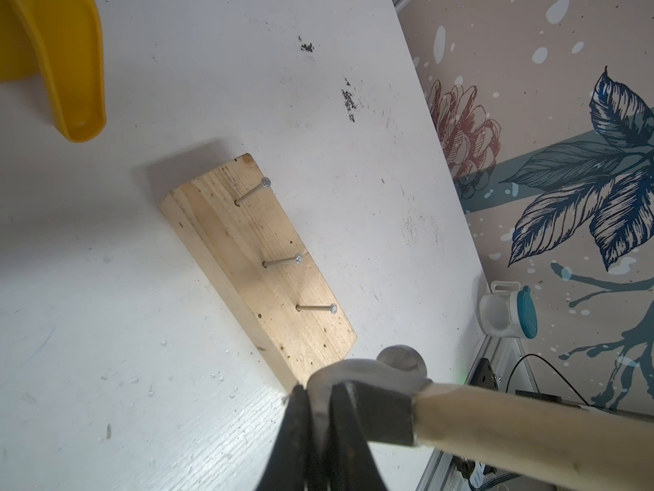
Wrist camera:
Prompt: What's the as-the-crow-flies distance from point column 509, row 207 to point column 640, row 360? (in cm)
Response: I'd say 37.2 cm.

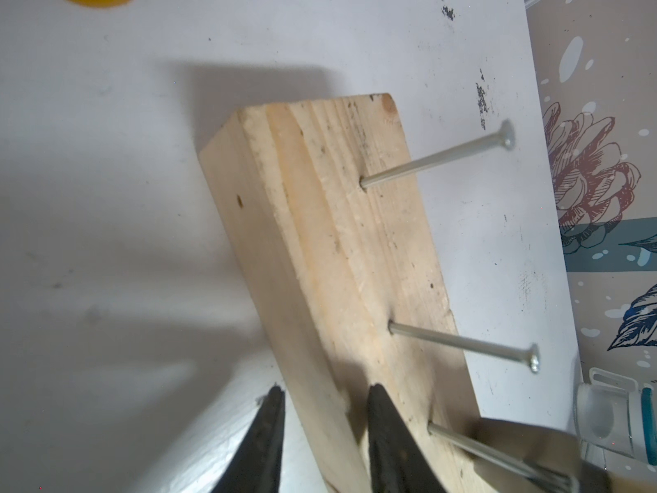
Prompt: What's the as-the-crow-flies distance from point column 134, row 79 to point column 315, row 226? (in cm)
Response: I'd say 7.7 cm.

